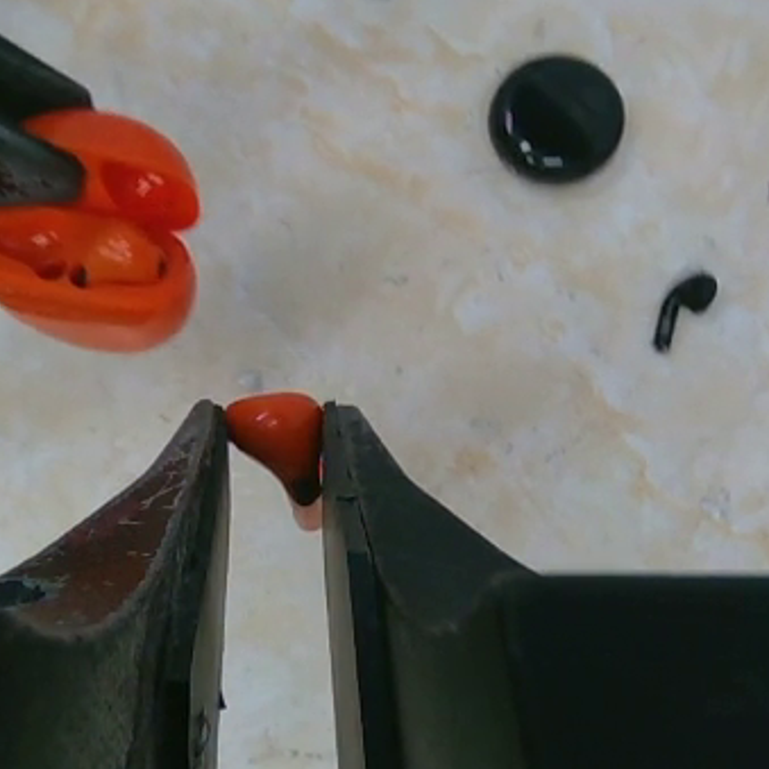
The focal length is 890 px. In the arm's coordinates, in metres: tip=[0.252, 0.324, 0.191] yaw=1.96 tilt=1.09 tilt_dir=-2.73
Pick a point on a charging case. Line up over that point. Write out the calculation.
Charging case: at (87, 257)
Where the gripper would land: (286, 424)
Offset right in the image ~ -0.042 m
Offset up in the image ~ 0.037 m
Image right, in the arm's axes = (cos(yaw), sin(yaw)) = (cos(1.96), sin(1.96)) = (-0.379, 0.925)
Image up, in the arm's axes = (-sin(yaw), cos(yaw)) = (-0.925, -0.379)
Move = offset right * image right + offset up * image up = -0.042 * (-0.379, 0.925) + 0.037 * (-0.925, -0.379) = (-0.018, -0.053) m
New position = tip + move = (0.252, 0.324) + (-0.018, -0.053) = (0.234, 0.271) m
Distance to move = sqrt((-0.018)**2 + (-0.053)**2) = 0.056 m
Lined up to begin with (within 0.02 m)? 0.056 >= 0.02, so no
